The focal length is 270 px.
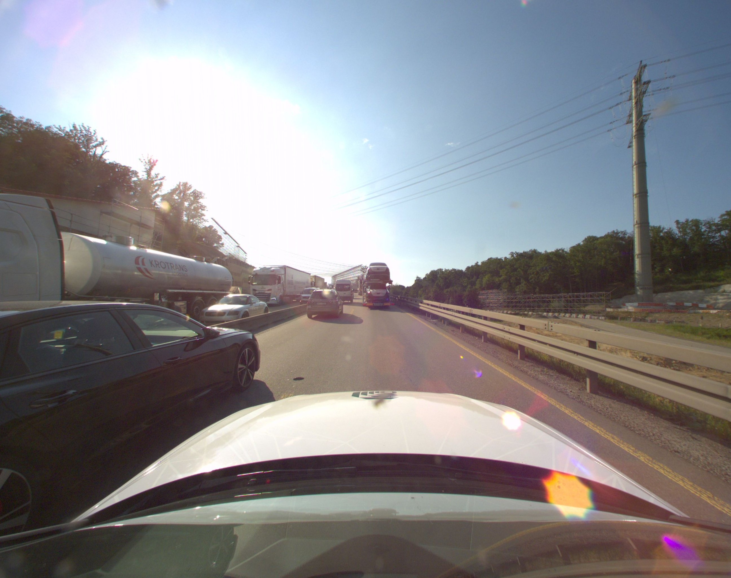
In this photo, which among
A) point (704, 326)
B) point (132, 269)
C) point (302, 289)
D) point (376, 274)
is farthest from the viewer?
point (704, 326)

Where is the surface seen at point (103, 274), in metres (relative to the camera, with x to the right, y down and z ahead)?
(-8.73, -0.41, 8.92)

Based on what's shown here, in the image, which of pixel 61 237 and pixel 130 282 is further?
pixel 130 282

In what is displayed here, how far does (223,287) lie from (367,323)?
9.89m

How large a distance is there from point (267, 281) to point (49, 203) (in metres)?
19.9

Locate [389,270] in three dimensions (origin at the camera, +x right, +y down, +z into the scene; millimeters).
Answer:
(1473, -1302, 21282)

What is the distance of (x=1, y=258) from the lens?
248 inches

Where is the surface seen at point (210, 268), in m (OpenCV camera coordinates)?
(-8.99, -1.05, 15.32)

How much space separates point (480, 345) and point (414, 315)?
27.3 ft

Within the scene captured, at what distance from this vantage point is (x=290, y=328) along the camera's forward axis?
11092 millimetres

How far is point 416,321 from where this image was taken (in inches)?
518

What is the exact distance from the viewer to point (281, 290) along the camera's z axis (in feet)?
86.6

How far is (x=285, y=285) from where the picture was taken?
2787cm

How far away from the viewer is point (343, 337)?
29.4 ft

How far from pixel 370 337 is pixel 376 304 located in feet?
41.5

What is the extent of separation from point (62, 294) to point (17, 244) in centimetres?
153

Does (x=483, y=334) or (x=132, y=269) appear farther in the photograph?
(x=132, y=269)

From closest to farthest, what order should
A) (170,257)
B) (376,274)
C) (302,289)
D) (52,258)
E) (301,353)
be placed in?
1. (301,353)
2. (52,258)
3. (170,257)
4. (376,274)
5. (302,289)

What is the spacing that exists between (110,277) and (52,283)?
1.88 metres

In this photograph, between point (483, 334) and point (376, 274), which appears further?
point (376, 274)

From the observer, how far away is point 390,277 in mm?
21958

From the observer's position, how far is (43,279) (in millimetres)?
7056

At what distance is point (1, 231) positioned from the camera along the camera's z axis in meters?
6.30
